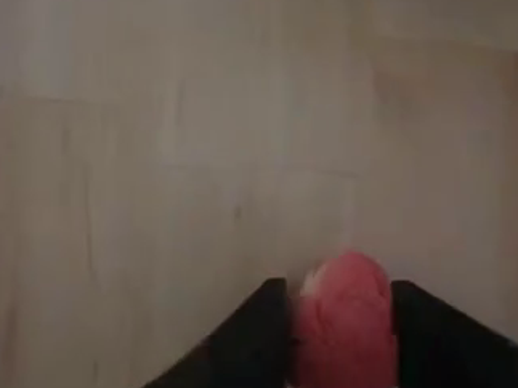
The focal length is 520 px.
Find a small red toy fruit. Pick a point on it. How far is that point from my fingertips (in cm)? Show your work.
Where the fingertips would meet: pixel (338, 308), depth ≈ 11.0 cm
Small red toy fruit: pixel (339, 335), depth ≈ 9.2 cm
Ahead = object depth - fingertip depth = 9.2 - 11.0 = -1.8 cm
Right of the fingertips ≈ -0.2 cm
Down from the fingertips ≈ 0.2 cm
Distance = √(ahead² + right² + down²) = √((-1.8)² + (-0.2)² + 0.2²) = 1.8 cm
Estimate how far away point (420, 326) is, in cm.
8.6
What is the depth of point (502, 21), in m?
0.128
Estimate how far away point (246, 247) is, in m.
0.114
